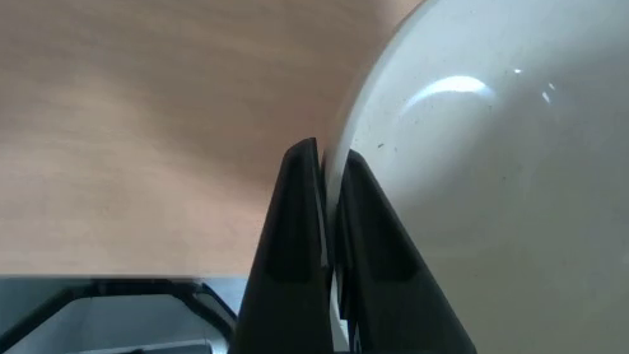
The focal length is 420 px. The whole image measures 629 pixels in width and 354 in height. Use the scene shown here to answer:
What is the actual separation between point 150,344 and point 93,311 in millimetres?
110

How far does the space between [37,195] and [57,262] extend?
0.023 m

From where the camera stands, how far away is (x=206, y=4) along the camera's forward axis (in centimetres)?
16.1

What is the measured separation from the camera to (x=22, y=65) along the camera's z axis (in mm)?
124

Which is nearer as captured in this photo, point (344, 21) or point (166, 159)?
point (166, 159)

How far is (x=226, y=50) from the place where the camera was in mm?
166

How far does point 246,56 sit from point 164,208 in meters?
0.070

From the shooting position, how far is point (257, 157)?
0.574 ft

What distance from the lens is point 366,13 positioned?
211mm

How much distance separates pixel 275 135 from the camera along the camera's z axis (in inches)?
7.08

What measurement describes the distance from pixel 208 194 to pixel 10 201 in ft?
0.214

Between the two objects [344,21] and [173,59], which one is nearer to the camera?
[173,59]

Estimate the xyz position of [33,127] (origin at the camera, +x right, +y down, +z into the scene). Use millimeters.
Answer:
(-89, -16, 126)

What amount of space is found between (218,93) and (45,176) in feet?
0.225

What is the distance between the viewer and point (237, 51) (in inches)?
6.64

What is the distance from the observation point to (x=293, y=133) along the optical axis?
18.5cm

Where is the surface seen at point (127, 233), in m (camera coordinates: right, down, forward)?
(-0.066, 0.020, 0.143)

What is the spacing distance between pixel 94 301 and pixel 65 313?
0.043 metres

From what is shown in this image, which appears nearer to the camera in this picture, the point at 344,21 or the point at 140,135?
the point at 140,135

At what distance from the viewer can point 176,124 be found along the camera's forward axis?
0.154 metres

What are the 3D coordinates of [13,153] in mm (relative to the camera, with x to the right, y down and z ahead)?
(-94, -7, 123)
